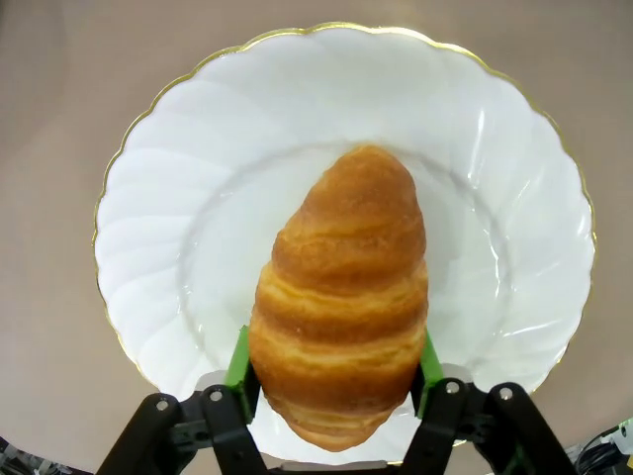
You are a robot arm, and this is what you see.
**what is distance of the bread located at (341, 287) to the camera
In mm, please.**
101 mm

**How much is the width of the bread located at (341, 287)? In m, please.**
0.057 m

